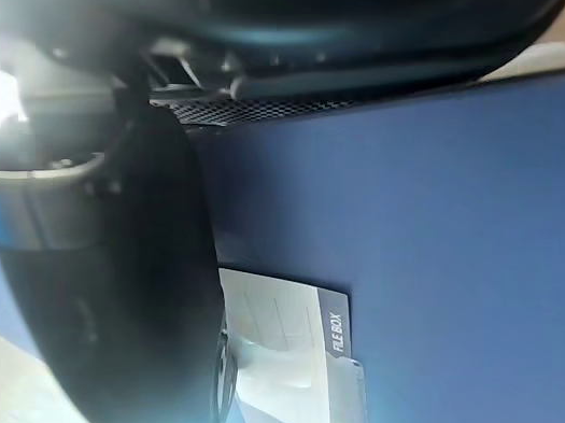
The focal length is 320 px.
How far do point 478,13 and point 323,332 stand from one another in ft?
0.248

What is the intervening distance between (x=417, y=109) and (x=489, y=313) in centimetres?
4.9

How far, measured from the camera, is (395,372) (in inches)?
3.36

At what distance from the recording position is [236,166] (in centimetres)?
8.0

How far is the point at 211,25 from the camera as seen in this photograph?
48 mm

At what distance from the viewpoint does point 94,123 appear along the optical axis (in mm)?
48

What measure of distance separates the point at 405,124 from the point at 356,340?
56 millimetres

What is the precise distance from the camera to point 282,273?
0.086m

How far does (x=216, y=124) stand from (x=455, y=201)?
5.4 centimetres

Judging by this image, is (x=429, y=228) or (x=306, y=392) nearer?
(x=429, y=228)

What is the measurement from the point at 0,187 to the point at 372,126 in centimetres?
5.9

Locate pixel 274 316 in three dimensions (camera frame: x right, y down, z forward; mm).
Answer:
(-2, 30, 93)

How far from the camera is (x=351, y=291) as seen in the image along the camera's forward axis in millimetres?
80

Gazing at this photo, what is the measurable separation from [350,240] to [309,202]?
0.013m

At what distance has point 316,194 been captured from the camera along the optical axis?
74 mm

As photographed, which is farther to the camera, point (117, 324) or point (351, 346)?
point (351, 346)

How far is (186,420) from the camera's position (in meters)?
0.069

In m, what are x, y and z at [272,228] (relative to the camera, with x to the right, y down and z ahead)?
(-0.003, 0.004, 0.082)

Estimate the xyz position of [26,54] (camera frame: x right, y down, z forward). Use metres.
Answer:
(-0.037, -0.023, 0.048)

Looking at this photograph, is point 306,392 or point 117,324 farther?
point 306,392

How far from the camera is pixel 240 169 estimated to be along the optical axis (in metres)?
0.080
